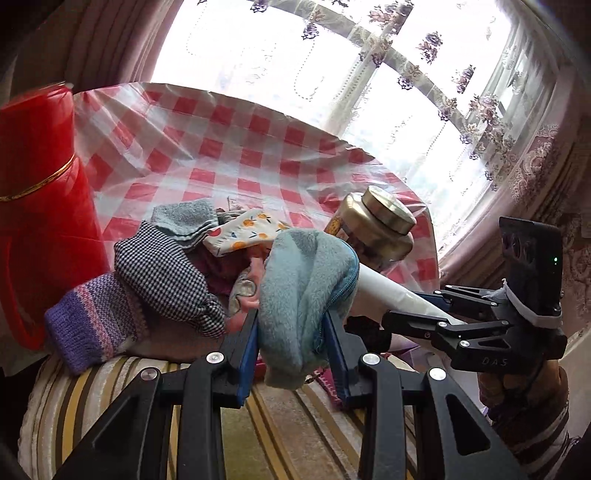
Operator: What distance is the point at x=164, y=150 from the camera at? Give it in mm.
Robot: 422 millimeters or so.
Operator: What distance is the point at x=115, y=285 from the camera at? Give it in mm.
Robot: 167 millimeters or so.
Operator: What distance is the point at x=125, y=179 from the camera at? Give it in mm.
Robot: 340 millimeters or so.
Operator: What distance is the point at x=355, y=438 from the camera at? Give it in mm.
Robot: 131 millimeters or so.
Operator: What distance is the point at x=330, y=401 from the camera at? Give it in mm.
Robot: 171 millimeters or so.
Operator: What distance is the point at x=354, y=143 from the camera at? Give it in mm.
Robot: 795 millimeters or so.
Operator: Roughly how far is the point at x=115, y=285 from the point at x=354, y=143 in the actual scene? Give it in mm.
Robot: Approximately 887 millimeters.
